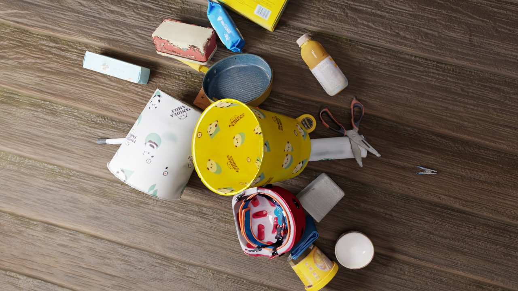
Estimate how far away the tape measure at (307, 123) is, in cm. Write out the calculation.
Edges: (301, 115), (314, 129)
Real size ~ 5.8 cm
Size in the image = sqrt((314 - 301)**2 + (129 - 115)**2) = 19 px
Focal length ~ 370 px
Depth = focal length * real size / size in the image = 370 * 5.8 / 19 = 112.9 cm
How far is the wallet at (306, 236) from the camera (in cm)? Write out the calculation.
Edges: (313, 218), (293, 259)
Real size ~ 13.4 cm
Size in the image = sqrt((313 - 293)**2 + (259 - 218)**2) = 46 px
Depth = focal length * real size / size in the image = 370 * 13.4 / 46 = 107.8 cm
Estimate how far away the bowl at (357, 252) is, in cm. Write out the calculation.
Edges: (334, 250), (374, 250)
Real size ~ 11.9 cm
Size in the image = 374 - 334 = 40 px
Depth = focal length * real size / size in the image = 370 * 11.9 / 40 = 110.1 cm
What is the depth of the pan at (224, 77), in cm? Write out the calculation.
Edges: (187, 64), (267, 61)
Real size ~ 22.6 cm
Size in the image = sqrt((267 - 187)**2 + (64 - 61)**2) = 80 px
Depth = focal length * real size / size in the image = 370 * 22.6 / 80 = 104.5 cm
